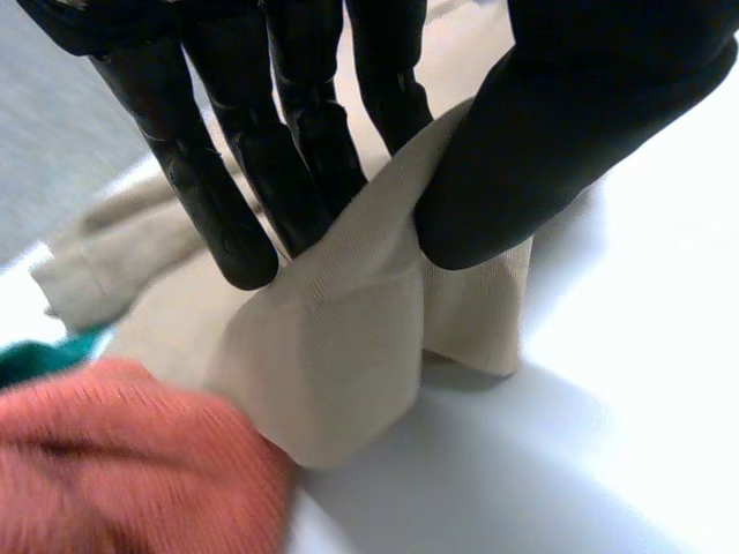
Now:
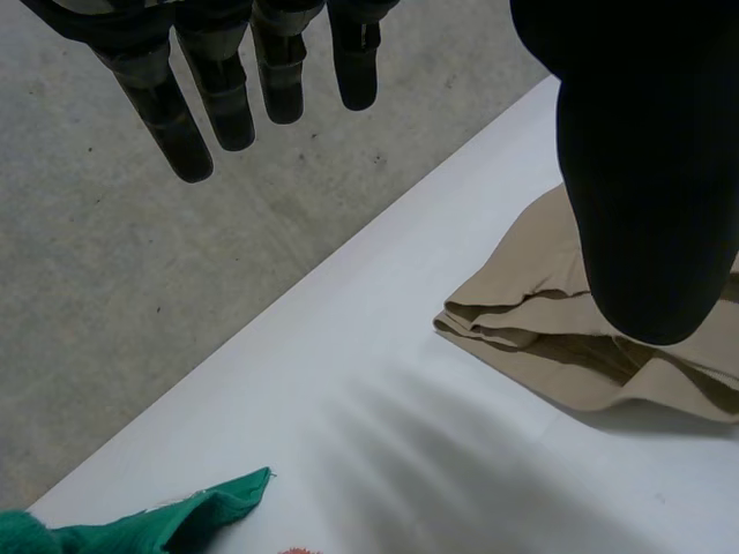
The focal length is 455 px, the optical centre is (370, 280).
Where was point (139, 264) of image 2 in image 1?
out of view
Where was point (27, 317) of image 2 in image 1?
out of view
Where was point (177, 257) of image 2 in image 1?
out of view
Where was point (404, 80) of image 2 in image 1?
out of view
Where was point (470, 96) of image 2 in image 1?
out of view
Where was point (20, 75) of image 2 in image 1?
out of view
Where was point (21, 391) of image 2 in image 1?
out of view
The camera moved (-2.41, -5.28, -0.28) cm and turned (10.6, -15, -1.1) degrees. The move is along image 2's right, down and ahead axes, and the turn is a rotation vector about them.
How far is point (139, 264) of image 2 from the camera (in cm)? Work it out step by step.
Match in image 1: out of view, so can't triangulate
Depth by eye ≈ 62.6 cm
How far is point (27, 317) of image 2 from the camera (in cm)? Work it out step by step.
Match in image 1: out of view, so can't triangulate
Depth by eye ≈ 57.6 cm
